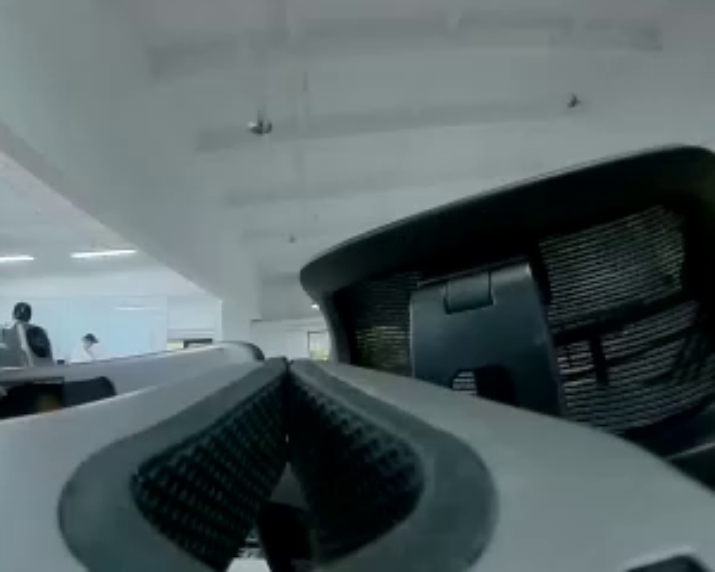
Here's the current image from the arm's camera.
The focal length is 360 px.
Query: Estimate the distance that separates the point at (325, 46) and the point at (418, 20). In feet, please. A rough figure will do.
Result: 3 ft
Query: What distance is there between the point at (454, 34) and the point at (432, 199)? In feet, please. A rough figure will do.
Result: 11 ft
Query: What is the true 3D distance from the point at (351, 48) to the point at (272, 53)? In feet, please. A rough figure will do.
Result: 3 ft
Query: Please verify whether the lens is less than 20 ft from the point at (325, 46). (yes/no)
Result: Yes
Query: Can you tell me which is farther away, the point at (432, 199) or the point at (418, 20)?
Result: The point at (432, 199)
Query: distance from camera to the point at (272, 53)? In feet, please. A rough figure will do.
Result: 10 ft
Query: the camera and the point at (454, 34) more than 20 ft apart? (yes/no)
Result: No
